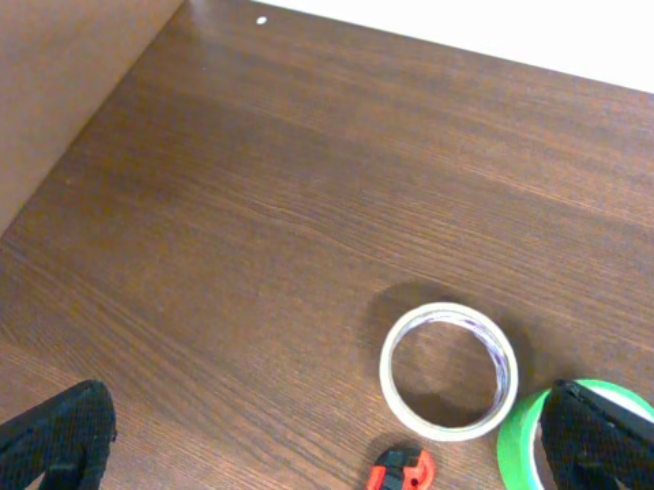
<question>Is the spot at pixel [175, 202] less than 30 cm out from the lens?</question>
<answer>No</answer>
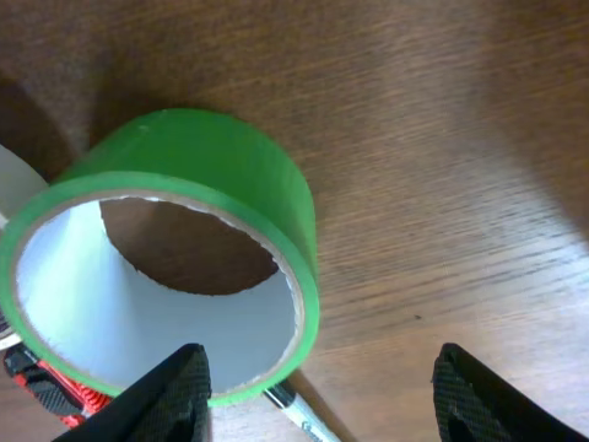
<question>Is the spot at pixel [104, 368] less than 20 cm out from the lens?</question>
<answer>Yes</answer>
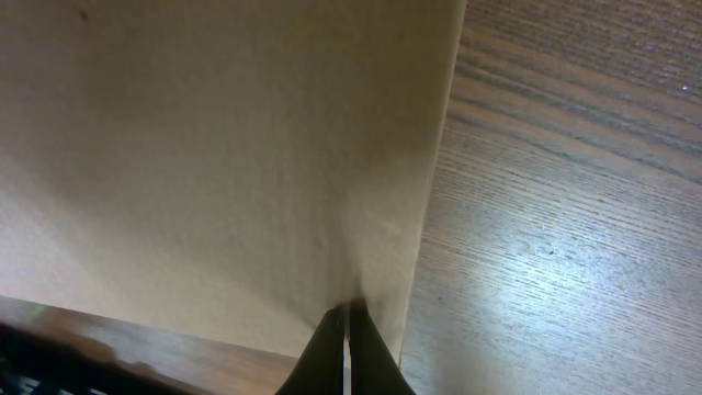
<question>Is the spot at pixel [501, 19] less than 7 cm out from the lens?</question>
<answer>No</answer>
